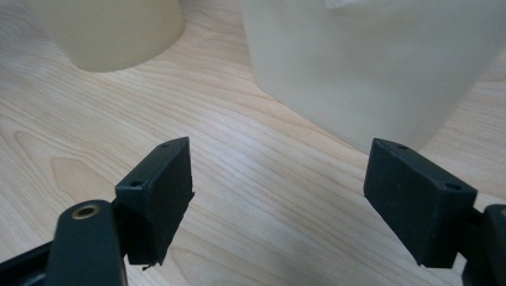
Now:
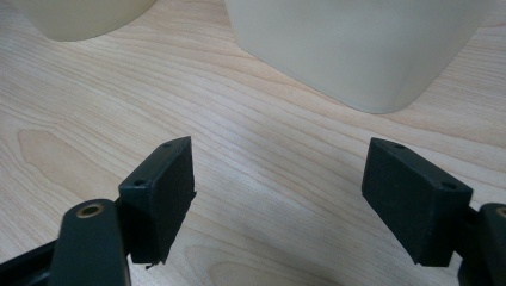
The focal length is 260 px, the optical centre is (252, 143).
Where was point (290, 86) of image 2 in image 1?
[307, 128]
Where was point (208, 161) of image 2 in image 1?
[232, 198]
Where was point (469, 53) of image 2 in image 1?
[470, 105]
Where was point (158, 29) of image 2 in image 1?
[182, 65]
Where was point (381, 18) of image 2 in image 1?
[395, 87]
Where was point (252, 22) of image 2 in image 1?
[274, 70]
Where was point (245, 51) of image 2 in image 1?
[264, 92]
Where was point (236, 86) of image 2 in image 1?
[257, 126]
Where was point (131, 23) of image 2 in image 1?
[157, 57]
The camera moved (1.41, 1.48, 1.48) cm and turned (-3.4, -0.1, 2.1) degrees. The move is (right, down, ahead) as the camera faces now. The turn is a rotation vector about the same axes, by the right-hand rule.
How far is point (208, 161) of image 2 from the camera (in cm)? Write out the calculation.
Same point in image 1: (232, 198)
Lens distortion: small
With the camera's turn undone = (232, 198) rotated by (3.4, 0.1, -2.1) degrees = (234, 183)
Parallax in x = 234 − 208 = 26 px
Pixels from centre = 234 − 252 = -18 px
Depth = (focal length × move right − pixels from centre × move ahead) / parallax = (260 × 1.41 − (-18) × 1.48) / 26 = (366.6 − (-26.64)) / 26 = 393.24 / 26 = 15.1 cm
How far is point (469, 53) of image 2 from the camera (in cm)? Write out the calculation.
Same point in image 1: (470, 105)
Lens distortion: small
With the camera's turn undone = (470, 105) rotated by (3.4, 0.1, -2.1) degrees = (471, 81)
Parallax in y = 81 − 53 = 28 px
Pixels from centre = 81 − 143 = -62 px
Depth = (focal length × move down − pixels from centre × move ahead) / parallax = (260 × 1.48 − (-62) × 1.48) / 28 = (384.8 − (-91.76)) / 28 = 476.56 / 28 = 17.0 cm
